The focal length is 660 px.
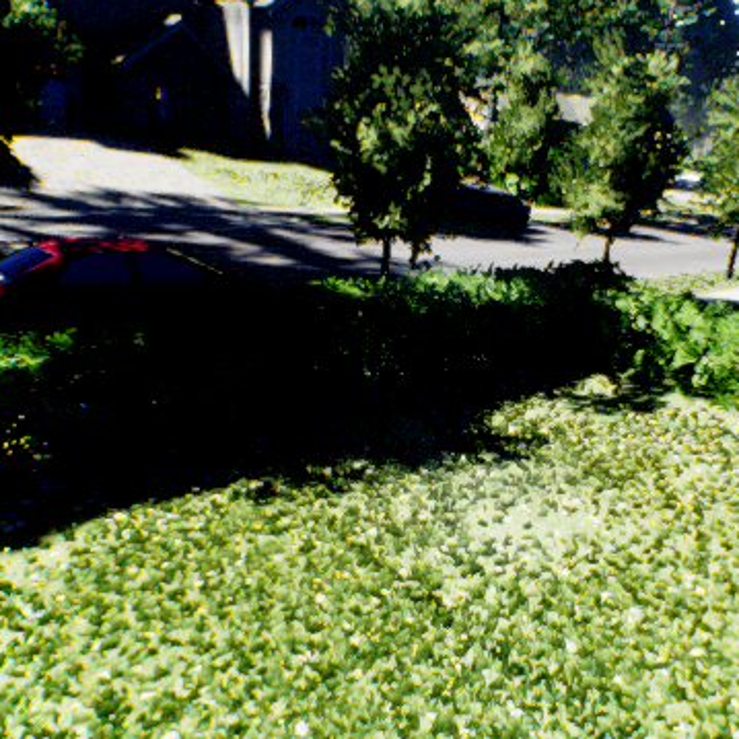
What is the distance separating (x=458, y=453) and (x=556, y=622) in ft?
10.9

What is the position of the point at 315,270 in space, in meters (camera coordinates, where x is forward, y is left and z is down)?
(17.73, 1.27, -2.61)

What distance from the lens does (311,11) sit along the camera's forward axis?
33.3 metres

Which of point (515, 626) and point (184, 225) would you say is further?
point (184, 225)

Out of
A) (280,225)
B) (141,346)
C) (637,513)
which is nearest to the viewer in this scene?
(637,513)

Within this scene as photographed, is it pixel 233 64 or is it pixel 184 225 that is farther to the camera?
pixel 233 64

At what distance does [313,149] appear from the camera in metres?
36.0

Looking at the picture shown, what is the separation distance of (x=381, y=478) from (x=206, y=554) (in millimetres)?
2038

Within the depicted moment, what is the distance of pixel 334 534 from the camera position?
21.4ft

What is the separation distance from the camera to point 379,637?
4.97 metres

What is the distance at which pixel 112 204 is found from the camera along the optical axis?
23290 millimetres

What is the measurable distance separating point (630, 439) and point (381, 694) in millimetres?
5448

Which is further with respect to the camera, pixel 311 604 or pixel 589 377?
pixel 589 377

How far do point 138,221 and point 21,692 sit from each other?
716 inches

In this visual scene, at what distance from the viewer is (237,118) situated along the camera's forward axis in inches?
1821

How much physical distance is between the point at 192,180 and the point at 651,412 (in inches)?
914

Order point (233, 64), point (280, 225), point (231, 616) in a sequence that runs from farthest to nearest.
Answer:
1. point (233, 64)
2. point (280, 225)
3. point (231, 616)

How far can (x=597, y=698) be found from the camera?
415cm

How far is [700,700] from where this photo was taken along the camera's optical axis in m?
4.12

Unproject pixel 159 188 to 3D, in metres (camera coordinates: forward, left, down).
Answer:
(26.16, 7.54, -6.76)

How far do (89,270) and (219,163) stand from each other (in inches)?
919

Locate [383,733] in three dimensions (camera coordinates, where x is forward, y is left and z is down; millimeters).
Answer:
(4132, -116, 2261)

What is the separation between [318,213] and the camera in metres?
25.8
